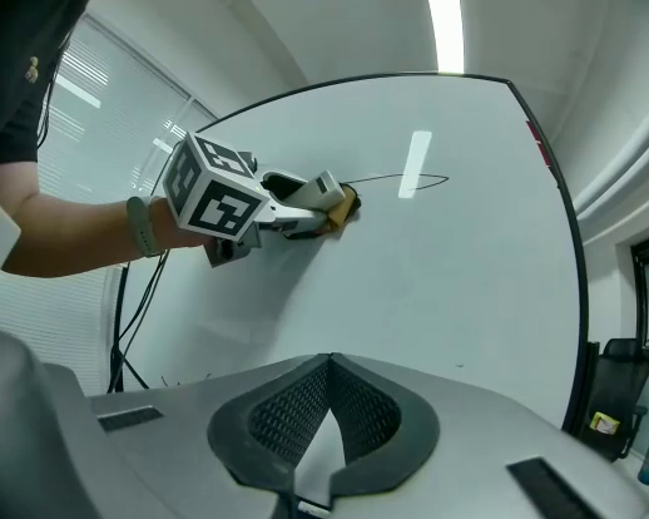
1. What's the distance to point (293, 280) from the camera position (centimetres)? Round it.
28 cm
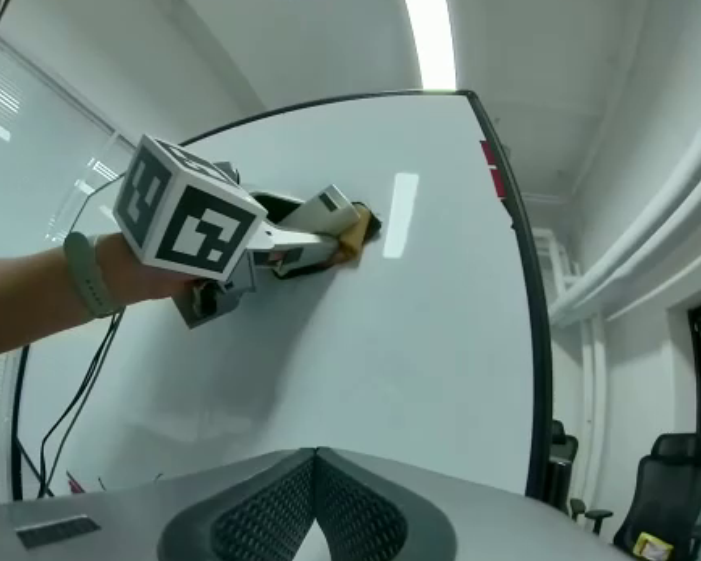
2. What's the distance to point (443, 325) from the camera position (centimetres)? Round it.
21 cm
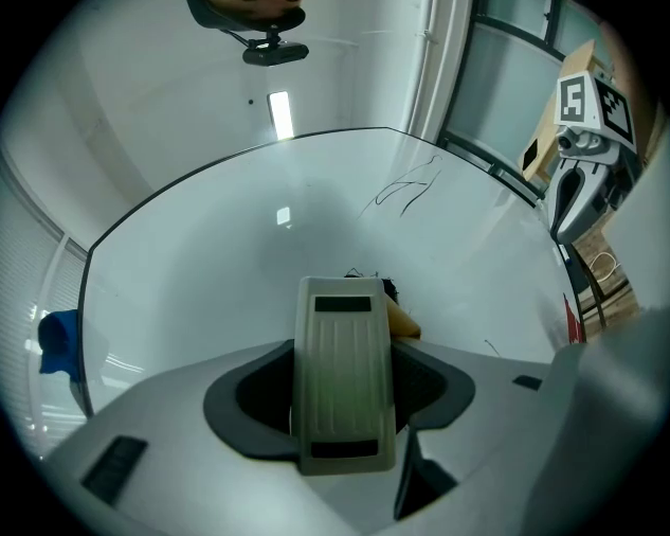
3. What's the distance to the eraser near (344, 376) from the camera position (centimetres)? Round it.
8 cm
